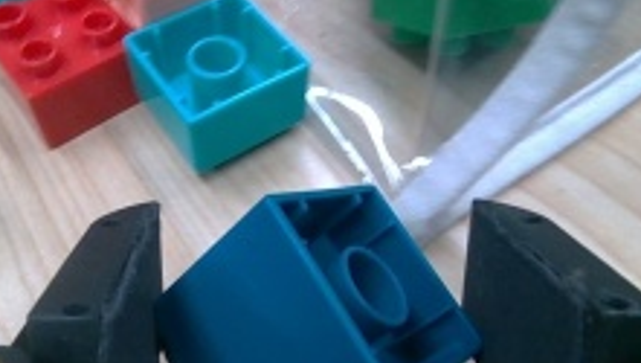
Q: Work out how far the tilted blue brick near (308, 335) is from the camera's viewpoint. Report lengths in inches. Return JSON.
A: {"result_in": 2.7}
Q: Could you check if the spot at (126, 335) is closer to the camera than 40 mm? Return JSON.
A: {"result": false}
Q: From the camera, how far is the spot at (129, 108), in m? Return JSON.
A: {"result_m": 0.161}
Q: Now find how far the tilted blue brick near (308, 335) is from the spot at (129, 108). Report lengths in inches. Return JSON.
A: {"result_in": 4.3}
